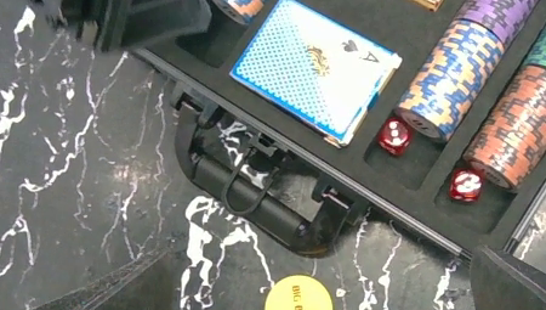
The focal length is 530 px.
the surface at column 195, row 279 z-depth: 15.5 inches
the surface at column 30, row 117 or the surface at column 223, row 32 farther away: the surface at column 30, row 117
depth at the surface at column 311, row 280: 14.5 inches
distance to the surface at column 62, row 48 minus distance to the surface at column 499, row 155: 6.7 inches
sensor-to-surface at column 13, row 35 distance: 18.9 inches
